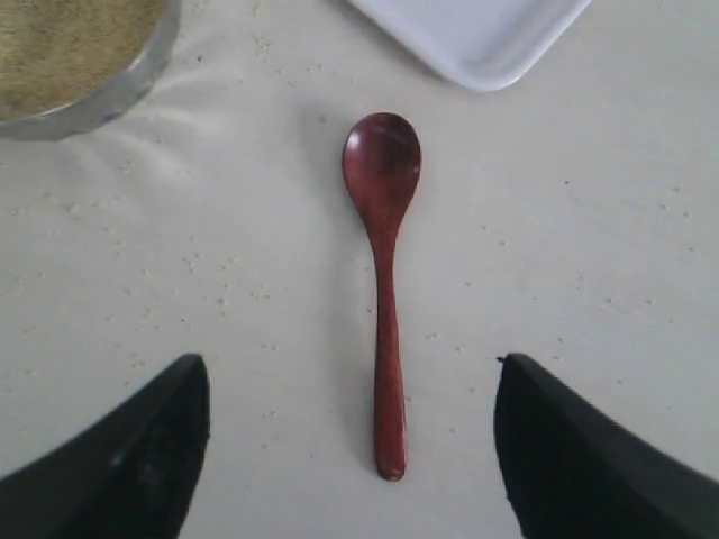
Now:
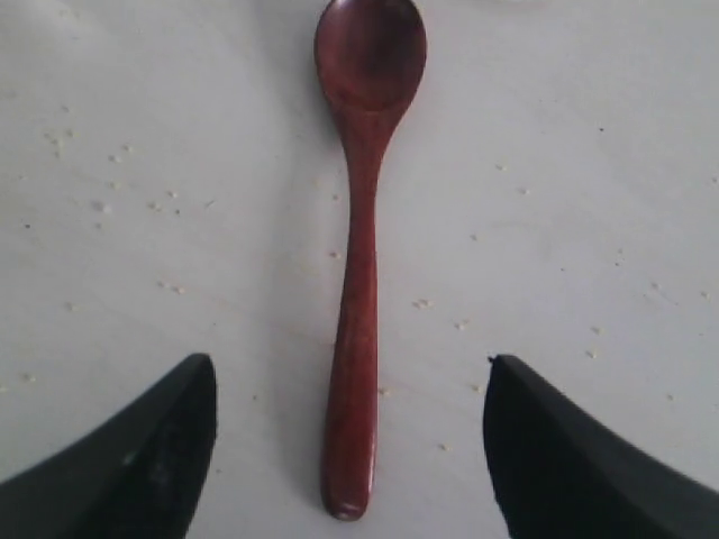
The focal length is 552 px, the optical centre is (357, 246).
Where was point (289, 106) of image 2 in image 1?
[329, 209]
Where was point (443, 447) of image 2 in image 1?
[453, 431]
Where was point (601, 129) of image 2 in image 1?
[563, 186]
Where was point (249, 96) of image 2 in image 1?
[302, 207]
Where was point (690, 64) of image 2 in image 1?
[644, 108]
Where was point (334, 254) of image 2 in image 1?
[370, 310]
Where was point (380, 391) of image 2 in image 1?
[407, 398]
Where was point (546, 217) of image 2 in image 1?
[521, 260]
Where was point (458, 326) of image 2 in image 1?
[459, 349]
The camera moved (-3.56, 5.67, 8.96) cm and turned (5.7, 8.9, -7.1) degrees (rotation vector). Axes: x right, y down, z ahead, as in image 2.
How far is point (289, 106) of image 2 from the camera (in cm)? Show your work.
Same point in image 1: (329, 209)
Lens distortion: small
Without the rotation = (329, 209) rotated by (-5.7, -8.9, 7.1) degrees = (243, 255)
Shift in y = 255 - 106 = 149 px
Pixels from centre = 255 - 246 = 9 px
Depth = (focal length * move down - pixels from centre * move ahead) / shift = (552 * 5.67 - 9 * 8.96) / 149 = (3129.84 - 80.64) / 149 = 3049.2 / 149 = 20.5 cm
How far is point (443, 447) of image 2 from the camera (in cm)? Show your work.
Same point in image 1: (453, 431)
Lens distortion: small
Without the rotation = (453, 431) rotated by (-5.7, -8.9, 7.1) degrees = (341, 497)
Shift in x = 341 - 443 = -102 px
Pixels from centre = 341 - 357 = -16 px
Depth = (focal length * move right - pixels from centre * move ahead) / shift = (552 * (-3.56) - (-16) * 8.96) / (-102) = (-1965.12 - (-143.36)) / (-102) = -1821.76 / (-102) = 17.9 cm
